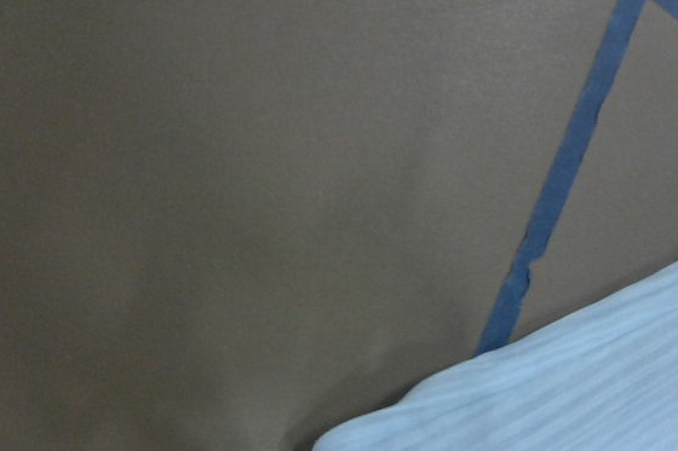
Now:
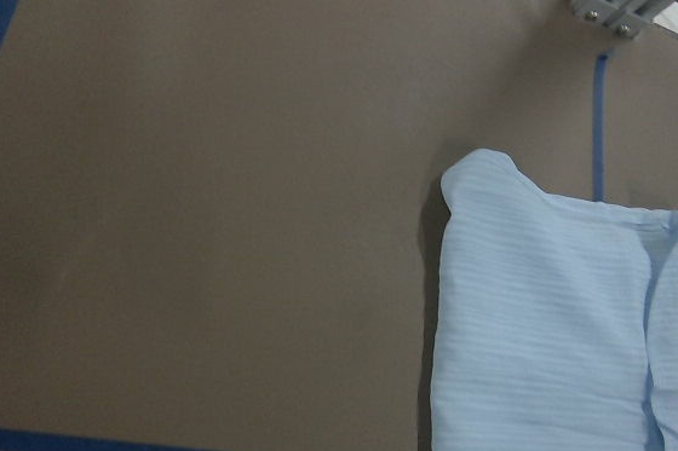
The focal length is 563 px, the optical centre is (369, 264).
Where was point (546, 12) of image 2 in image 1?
out of view
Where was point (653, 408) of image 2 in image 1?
out of view
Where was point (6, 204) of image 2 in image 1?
out of view
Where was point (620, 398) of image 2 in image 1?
out of view
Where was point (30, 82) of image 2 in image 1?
out of view
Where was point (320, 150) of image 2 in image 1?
out of view
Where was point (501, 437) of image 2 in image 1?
out of view
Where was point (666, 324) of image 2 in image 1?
out of view
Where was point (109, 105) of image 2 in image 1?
out of view
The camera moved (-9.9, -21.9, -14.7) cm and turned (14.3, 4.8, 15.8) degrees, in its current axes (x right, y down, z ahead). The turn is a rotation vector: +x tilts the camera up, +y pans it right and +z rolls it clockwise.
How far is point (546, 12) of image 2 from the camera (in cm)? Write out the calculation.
Match in image 1: out of view, so can't triangulate
Estimated depth ≈ 44.8 cm
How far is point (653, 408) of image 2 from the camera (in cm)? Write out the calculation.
Match in image 1: out of view, so can't triangulate
Estimated depth ≈ 38.6 cm
